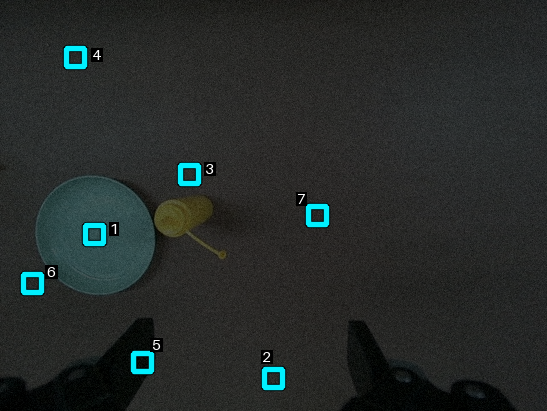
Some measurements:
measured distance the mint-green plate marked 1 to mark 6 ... 6.0 inches
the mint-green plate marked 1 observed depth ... 22.0 inches
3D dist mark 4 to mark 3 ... 10.4 inches
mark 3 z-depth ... 21.7 inches
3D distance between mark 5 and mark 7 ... 17.2 inches
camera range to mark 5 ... 5.4 inches
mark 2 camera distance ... 23.0 inches
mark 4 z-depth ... 21.0 inches
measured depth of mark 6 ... 22.7 inches
